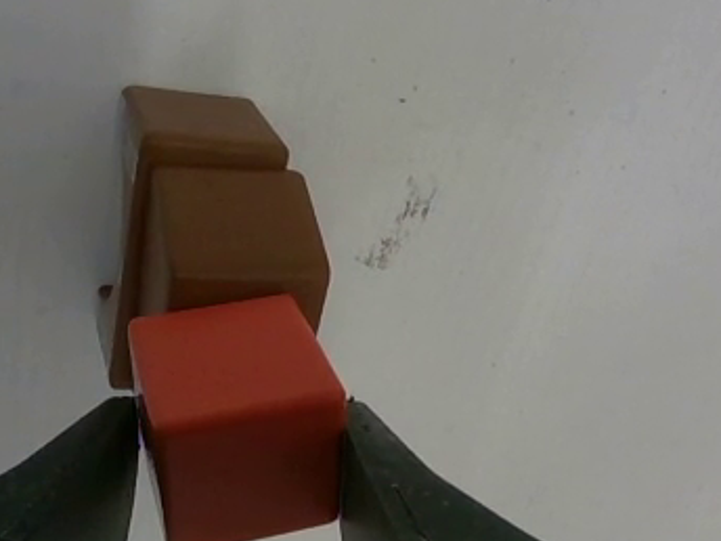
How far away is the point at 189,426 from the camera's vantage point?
0.12 metres

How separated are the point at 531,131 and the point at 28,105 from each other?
123mm

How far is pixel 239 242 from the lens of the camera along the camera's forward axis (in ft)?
0.47

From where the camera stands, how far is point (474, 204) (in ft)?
0.73

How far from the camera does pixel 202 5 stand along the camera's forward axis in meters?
0.17

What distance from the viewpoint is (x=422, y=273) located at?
22.9cm

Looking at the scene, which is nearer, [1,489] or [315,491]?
[1,489]

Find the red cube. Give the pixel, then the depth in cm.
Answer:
(237, 418), 11.8 cm

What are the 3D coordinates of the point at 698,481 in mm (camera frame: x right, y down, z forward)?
(133, 84, 338)

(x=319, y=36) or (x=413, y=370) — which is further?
(x=413, y=370)

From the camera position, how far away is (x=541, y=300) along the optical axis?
251 millimetres

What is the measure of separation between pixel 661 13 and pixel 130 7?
0.13 m

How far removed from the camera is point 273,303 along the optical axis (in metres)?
0.14

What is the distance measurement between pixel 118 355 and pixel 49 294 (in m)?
0.03

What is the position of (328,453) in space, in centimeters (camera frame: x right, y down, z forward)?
(-0.5, 2.9, 12.8)

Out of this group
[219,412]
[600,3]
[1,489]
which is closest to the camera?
[1,489]

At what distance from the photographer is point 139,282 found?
16.0cm

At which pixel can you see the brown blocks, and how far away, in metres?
(231, 231), 0.146 metres

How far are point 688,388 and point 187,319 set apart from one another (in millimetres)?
222
